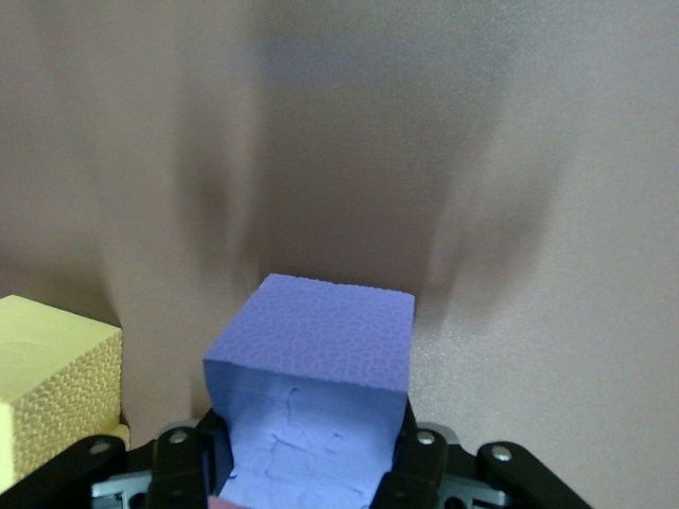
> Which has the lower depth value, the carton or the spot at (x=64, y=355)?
not found
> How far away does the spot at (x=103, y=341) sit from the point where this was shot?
189 mm
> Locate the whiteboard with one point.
whiteboard not found
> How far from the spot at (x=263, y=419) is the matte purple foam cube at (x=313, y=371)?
24 mm
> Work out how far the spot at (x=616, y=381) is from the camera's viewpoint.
159 mm
